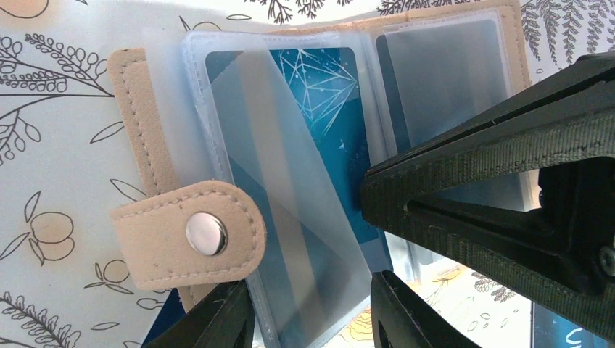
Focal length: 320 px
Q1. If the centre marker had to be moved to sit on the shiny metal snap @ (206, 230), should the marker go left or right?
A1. left

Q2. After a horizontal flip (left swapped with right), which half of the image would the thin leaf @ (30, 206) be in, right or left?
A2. right

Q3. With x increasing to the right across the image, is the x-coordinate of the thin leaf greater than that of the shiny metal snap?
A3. no

